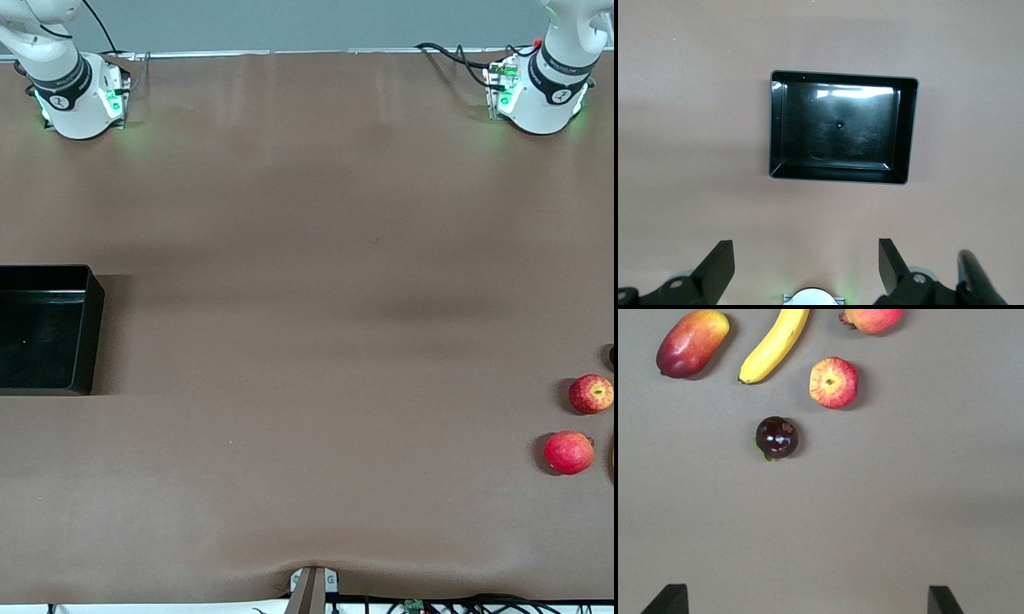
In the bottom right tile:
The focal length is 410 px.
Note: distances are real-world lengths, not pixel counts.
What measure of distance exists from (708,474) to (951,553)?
38.9 centimetres

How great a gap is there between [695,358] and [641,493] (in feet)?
0.797

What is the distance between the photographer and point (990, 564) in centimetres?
59.4

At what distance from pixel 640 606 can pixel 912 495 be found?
1.604 feet

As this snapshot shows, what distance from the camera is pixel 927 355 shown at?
1.857ft

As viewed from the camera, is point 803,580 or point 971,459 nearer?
point 971,459

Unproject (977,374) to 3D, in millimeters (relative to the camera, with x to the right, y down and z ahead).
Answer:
(219, -121, 559)

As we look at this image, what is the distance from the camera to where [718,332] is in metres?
0.573

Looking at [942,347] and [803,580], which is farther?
[803,580]

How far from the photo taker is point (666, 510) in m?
0.663

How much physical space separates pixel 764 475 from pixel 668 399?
19.1cm

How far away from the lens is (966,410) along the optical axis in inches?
22.37

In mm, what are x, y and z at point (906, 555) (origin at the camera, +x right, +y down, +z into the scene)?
(129, 141, 613)

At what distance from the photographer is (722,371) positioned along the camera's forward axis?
0.616 metres

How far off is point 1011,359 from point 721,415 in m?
0.428

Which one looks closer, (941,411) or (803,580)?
(941,411)

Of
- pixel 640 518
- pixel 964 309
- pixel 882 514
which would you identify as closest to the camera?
pixel 964 309

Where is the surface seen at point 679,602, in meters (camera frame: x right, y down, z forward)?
(-0.050, 0.050, 0.146)

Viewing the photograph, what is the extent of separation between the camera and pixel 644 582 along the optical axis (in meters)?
0.688

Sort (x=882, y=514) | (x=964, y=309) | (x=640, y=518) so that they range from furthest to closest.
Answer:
(x=640, y=518) → (x=882, y=514) → (x=964, y=309)

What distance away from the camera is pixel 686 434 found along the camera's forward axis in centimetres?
63.9

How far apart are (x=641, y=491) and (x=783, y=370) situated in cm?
30.3

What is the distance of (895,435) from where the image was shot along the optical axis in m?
0.589
